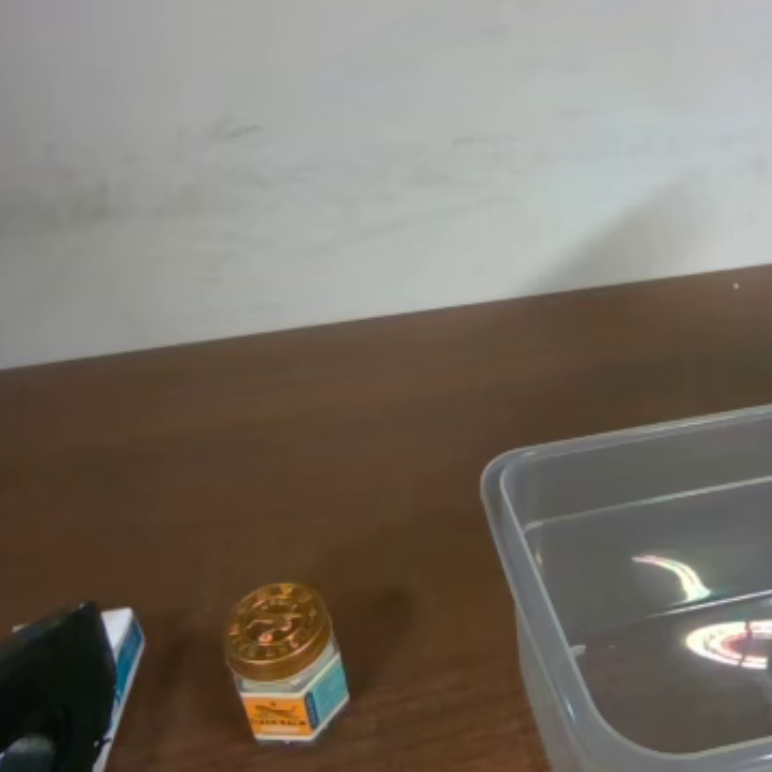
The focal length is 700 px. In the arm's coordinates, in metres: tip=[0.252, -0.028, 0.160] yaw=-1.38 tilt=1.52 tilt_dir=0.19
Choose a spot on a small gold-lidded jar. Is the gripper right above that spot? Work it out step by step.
Small gold-lidded jar: pixel (286, 659)
Going straight down, the gripper lands: below the picture
Gap right in the picture ≈ -0.068 m
Gap up in the picture ≈ 0.102 m
Picture right, in the arm's axes = (cos(yaw), sin(yaw)) = (cos(-1.38), sin(-1.38)) = (0.190, -0.982)
Picture up, in the arm's axes = (-sin(yaw), cos(yaw)) = (0.982, 0.190)
Move = gap right × picture right + gap up × picture up = -0.068 × (0.190, -0.982) + 0.102 × (0.982, 0.190) = (0.087, 0.086) m
Target = tip + move = (0.252, -0.028) + (0.087, 0.086) = (0.339, 0.058) m
Distance to move = √(0.087² + 0.086²) = 0.122 m
Lined up (within 0.02 m)? 0.122 ≥ 0.02, so no
